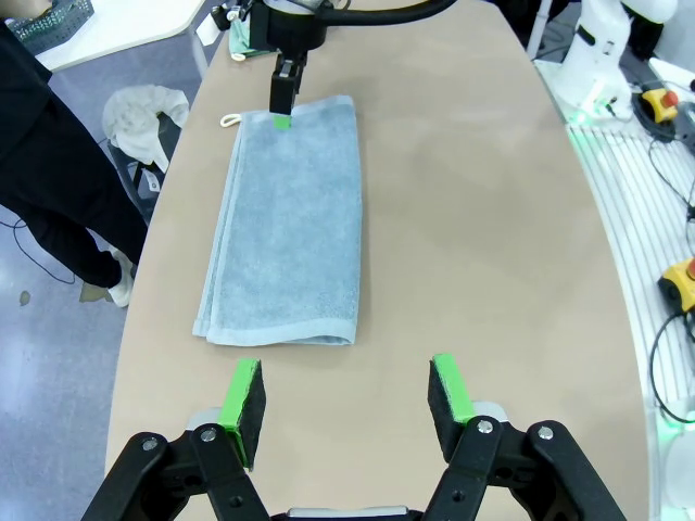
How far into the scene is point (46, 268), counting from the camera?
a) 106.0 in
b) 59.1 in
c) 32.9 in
b
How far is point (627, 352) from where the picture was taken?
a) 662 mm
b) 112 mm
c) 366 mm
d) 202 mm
c
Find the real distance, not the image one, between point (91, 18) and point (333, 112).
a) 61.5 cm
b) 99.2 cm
b
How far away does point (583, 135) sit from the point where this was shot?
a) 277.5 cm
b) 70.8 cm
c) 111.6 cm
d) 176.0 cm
b
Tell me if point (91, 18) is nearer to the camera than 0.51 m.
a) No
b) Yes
a
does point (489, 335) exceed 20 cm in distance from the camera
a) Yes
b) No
a
